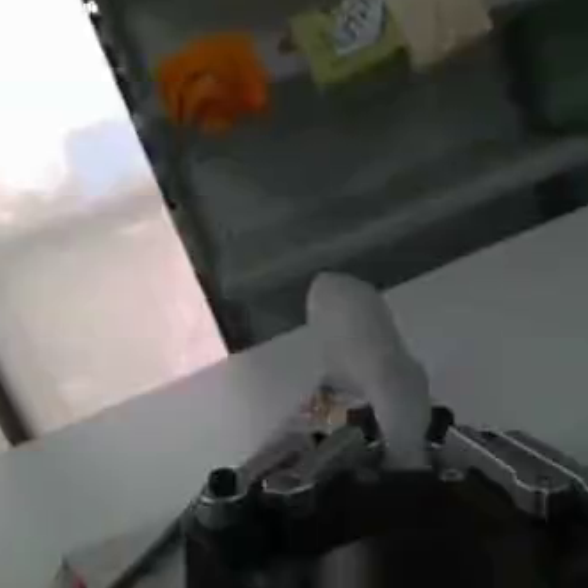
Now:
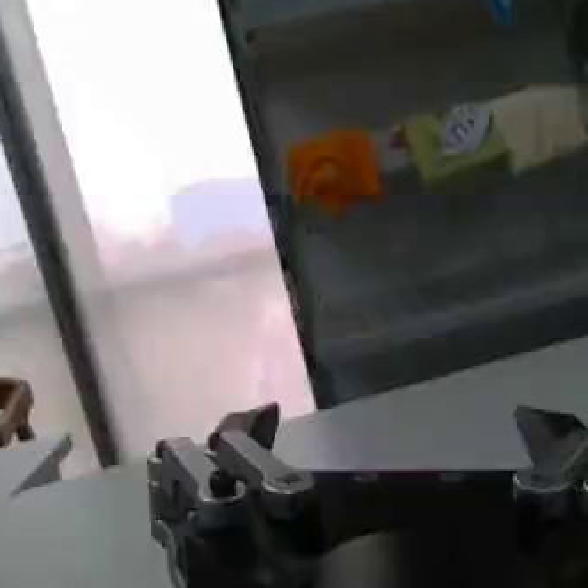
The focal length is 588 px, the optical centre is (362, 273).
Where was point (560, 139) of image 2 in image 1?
[462, 28]
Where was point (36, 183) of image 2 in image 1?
out of view
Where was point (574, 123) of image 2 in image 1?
[477, 9]
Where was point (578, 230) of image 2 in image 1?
[488, 128]
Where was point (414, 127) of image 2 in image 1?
[301, 25]
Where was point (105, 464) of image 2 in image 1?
[14, 437]
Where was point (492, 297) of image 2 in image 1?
[406, 209]
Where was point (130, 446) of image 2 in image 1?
[39, 415]
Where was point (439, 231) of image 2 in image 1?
[344, 144]
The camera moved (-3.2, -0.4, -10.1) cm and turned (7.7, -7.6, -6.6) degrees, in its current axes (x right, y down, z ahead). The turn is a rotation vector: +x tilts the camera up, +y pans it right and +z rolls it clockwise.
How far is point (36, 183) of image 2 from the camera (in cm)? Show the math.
Same point in image 1: out of view, so can't triangulate
Depth ≈ 168.6 cm
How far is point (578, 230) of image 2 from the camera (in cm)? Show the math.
Same point in image 1: (488, 128)
Lens distortion: small
Without the rotation = (488, 128) rotated by (-7.7, 7.6, 6.6) degrees = (580, 226)
Parallax in y = 226 - 230 = -4 px, too small to triangulate
Depth ≈ 166.3 cm
